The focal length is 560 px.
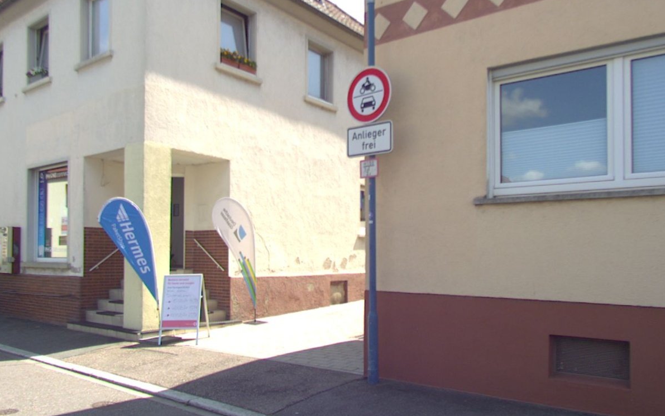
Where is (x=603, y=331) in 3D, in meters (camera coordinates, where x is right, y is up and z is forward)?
(2.37, -1.06, 5.01)

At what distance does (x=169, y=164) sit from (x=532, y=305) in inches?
261

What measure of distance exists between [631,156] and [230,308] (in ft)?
25.0

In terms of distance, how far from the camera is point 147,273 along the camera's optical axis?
8.75m

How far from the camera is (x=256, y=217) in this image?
11.5 m

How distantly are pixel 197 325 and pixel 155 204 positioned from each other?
7.37 ft

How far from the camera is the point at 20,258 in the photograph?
12.0m

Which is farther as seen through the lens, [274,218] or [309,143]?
[309,143]

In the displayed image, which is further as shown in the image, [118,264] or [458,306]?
[118,264]

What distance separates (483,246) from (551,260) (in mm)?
650

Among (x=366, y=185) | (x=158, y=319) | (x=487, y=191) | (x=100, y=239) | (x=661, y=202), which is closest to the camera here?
(x=661, y=202)

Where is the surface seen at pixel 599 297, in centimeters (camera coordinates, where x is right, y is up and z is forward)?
(233, -77, 503)

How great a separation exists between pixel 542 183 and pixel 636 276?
1.15 metres

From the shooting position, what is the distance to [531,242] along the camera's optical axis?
213 inches

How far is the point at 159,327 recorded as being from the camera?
9325 mm

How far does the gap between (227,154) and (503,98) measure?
639 cm

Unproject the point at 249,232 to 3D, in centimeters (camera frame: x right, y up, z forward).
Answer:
(-162, -47, 1082)

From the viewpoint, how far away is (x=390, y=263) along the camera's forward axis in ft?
53.0

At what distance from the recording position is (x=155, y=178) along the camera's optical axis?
9.42 meters

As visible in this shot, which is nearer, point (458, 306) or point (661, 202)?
point (661, 202)

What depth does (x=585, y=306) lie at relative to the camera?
5102 millimetres

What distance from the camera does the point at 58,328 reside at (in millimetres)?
10306

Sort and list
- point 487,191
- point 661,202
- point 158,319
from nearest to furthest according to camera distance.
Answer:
point 661,202
point 487,191
point 158,319
